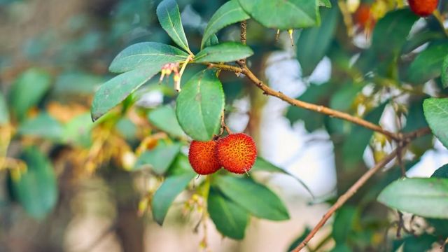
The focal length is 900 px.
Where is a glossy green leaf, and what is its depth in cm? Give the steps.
Pixel: (146, 57)
Endpoints: (110, 63), (187, 53)
Size in pixels = sqrt((187 - 110)^2 + (63 - 53)^2) = 78 px
True size ≈ 4.3 cm
Depth = focal length * true size / size in pixels = 900 * 4.3 / 78 = 49.6 cm
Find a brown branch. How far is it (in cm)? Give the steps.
Pixel: (303, 103)
Endpoints: (209, 64), (400, 139)
Size in pixels = sqrt((400 - 209)^2 + (139 - 64)^2) = 205 px
True size ≈ 12.5 cm
Depth = focal length * true size / size in pixels = 900 * 12.5 / 205 = 54.9 cm
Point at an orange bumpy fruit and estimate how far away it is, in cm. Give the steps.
Pixel: (236, 152)
Endpoints: (219, 139), (253, 164)
Size in pixels = sqrt((253 - 219)^2 + (164 - 139)^2) = 42 px
True size ≈ 2.4 cm
Depth = focal length * true size / size in pixels = 900 * 2.4 / 42 = 51.4 cm
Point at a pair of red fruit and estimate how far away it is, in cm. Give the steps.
Pixel: (223, 154)
Endpoints: (188, 158), (256, 150)
Size in pixels = sqrt((256 - 188)^2 + (158 - 150)^2) = 68 px
True size ≈ 3.9 cm
Depth = focal length * true size / size in pixels = 900 * 3.9 / 68 = 51.6 cm
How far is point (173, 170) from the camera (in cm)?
68.4
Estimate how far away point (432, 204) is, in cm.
44.3
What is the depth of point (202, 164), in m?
0.515
